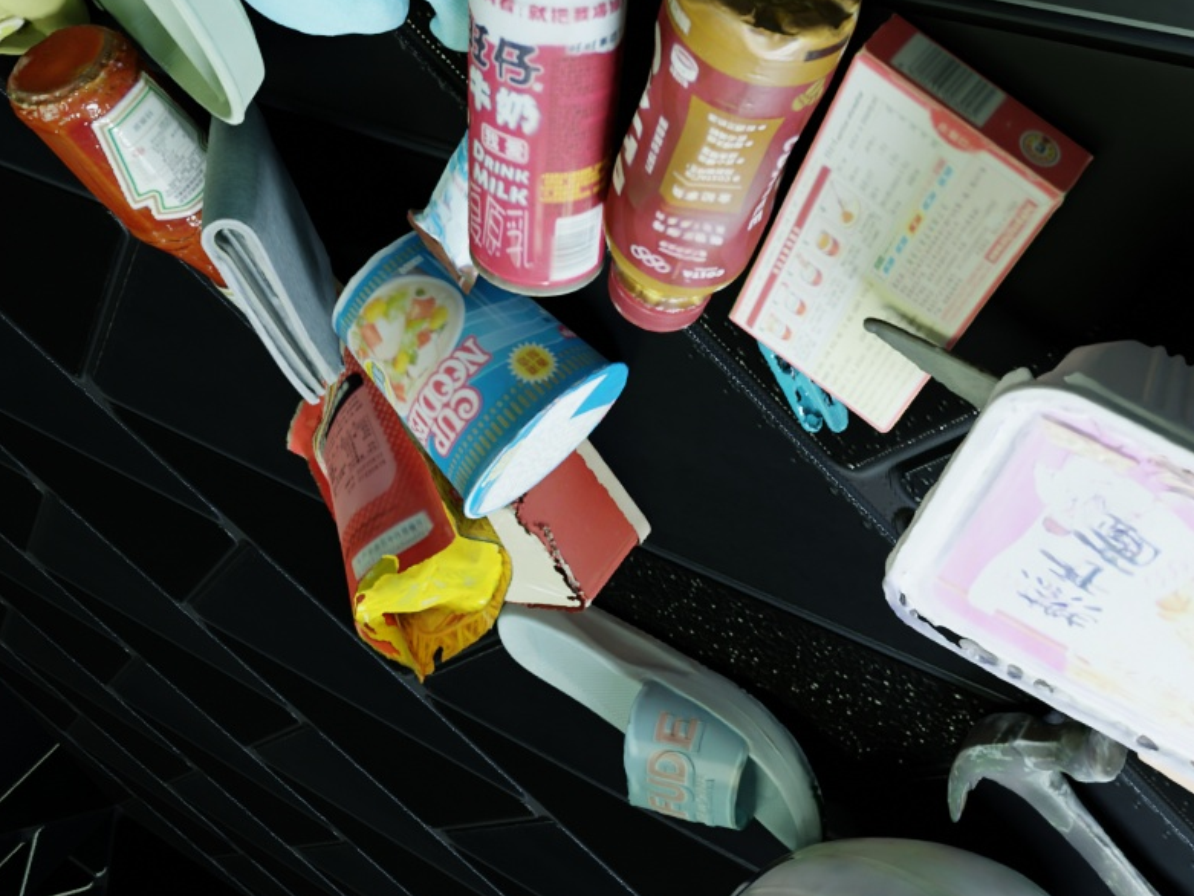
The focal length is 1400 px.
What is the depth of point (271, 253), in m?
0.638
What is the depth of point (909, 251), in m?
0.472
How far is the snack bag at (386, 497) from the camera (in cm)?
71.5
